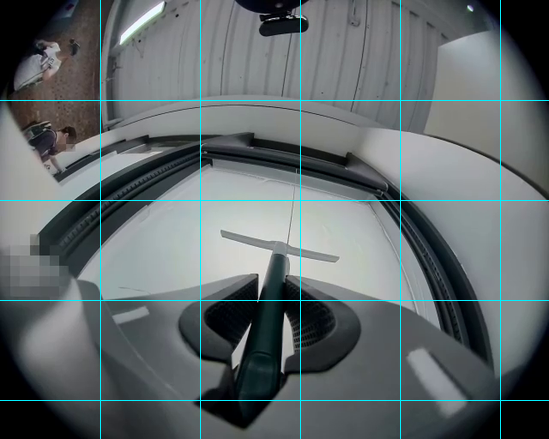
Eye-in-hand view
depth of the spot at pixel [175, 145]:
1.139 m
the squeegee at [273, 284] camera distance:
0.107 m
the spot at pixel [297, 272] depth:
0.230 m
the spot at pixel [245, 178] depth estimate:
0.504 m
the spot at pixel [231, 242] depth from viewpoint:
0.261 m
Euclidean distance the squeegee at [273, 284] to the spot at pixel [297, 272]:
0.139 m
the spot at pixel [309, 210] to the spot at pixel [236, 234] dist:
0.235 m
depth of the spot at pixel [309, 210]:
0.394 m
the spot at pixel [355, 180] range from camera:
0.430 m
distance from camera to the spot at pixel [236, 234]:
0.271 m
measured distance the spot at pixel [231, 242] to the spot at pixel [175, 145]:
1.600 m
